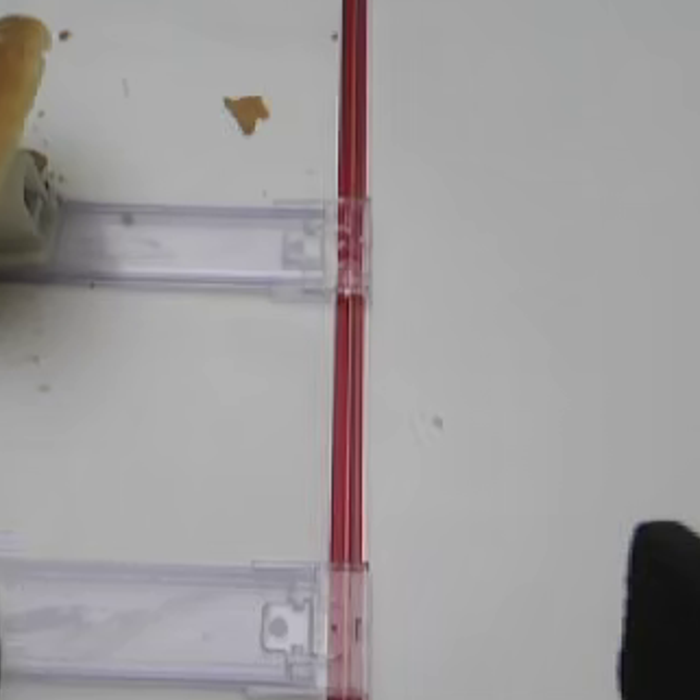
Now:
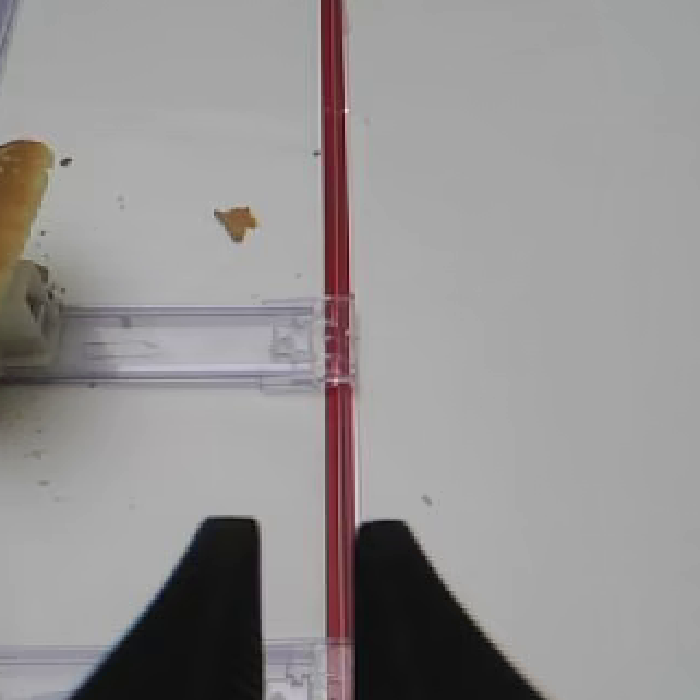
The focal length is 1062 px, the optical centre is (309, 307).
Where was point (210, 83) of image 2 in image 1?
out of view
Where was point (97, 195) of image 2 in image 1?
[98, 75]
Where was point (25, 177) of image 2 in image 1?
[19, 62]
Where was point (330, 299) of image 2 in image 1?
[344, 202]
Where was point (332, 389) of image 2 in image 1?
[343, 300]
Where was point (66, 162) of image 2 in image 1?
[64, 36]
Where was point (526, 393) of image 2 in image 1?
[547, 311]
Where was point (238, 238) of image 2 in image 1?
[248, 130]
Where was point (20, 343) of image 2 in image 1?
[16, 239]
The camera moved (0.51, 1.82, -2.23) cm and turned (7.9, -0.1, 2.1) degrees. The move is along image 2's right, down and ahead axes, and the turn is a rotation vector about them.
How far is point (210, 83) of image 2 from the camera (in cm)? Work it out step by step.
In image 1: out of view, so can't triangulate
Depth ≈ 49.8 cm
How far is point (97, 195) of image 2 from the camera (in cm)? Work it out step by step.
In image 1: (98, 75)
Lens distortion: small
With the camera's turn undone = (98, 75) rotated by (-7.9, 0.1, -2.1) degrees = (99, 233)
Shift in y = 233 − 195 = 38 px
Pixels from centre = 233 − 307 = -74 px
Depth = (focal length × move down − pixels from centre × move ahead) ÷ shift = (1062 × 1.82 − (-74) × (-2.23)) ÷ 38 = (1932.84 − 165.02) ÷ 38 = 1767.82 ÷ 38 = 46.5 cm
